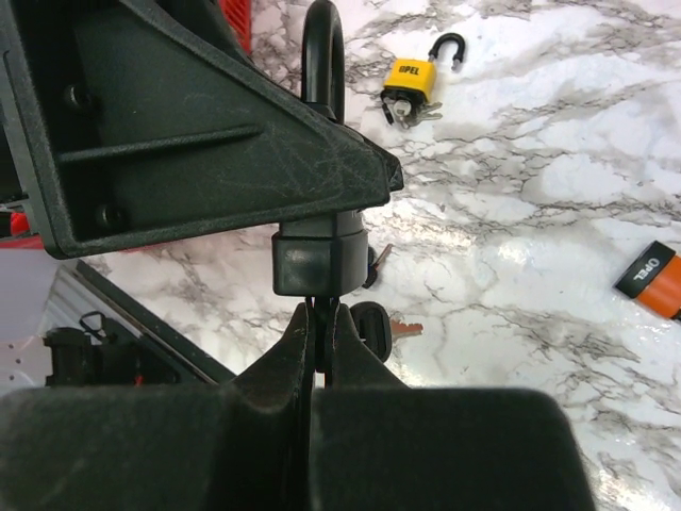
Looking through the camera, the point at column 151, row 267 is about 64.0 cm away.
The camera is separated from the point at column 173, row 447 by 3.1 cm.
The point at column 550, row 131 lies at roughly 37.9 cm from the camera.
Seen from the camera, the point at column 575, row 393 lies at a depth of 34.2 cm.
In camera coordinates, the point at column 292, row 254 has a depth of 11.6 cm.
In the real scene, the point at column 173, row 447 and the point at column 575, row 393 are separated by 38.5 cm, point to point.
The actual distance between the point at column 590, row 51 and the point at column 550, row 131 is close to 7.8 cm.
The point at column 590, row 51 is at a depth of 37.2 cm.
